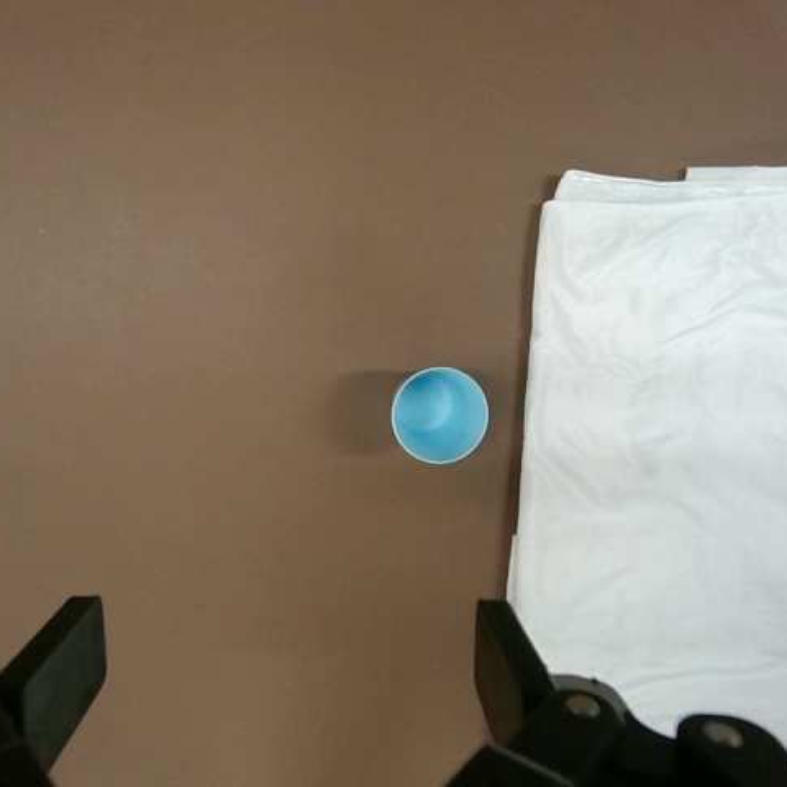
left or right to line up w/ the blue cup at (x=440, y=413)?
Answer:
From what I can see, right.
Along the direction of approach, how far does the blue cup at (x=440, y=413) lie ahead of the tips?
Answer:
400mm from the fingertips.
